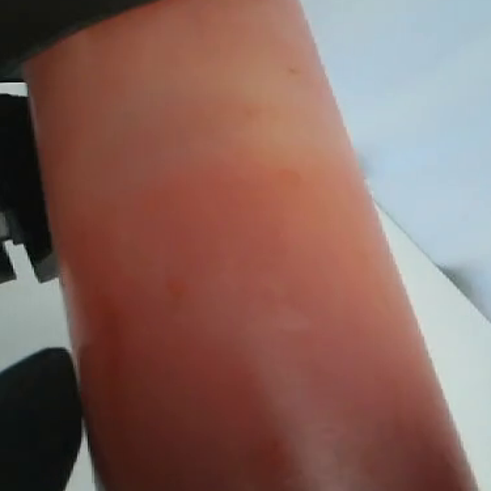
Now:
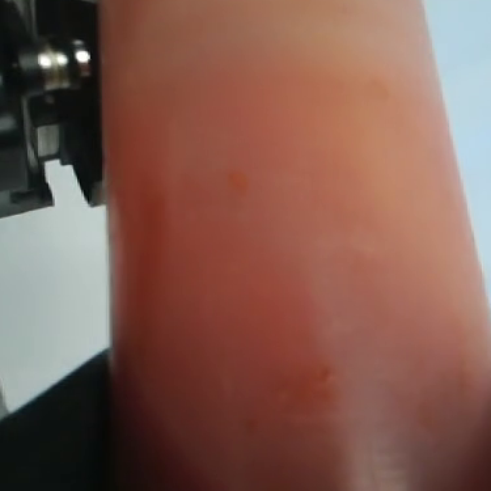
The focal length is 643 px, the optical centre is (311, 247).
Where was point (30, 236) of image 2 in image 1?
[38, 291]
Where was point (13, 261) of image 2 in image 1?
[24, 317]
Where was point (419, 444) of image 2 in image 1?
on the gripper
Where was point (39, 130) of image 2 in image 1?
out of view
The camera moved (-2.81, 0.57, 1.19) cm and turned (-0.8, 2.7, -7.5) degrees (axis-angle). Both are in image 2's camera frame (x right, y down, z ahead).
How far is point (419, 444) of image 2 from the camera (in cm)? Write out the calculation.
Match in image 1: it moves with the camera, so can't triangulate
Estimated depth ≈ 8.1 cm
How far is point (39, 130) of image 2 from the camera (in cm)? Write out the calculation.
Match in image 1: out of view, so can't triangulate
Estimated depth ≈ 16.2 cm
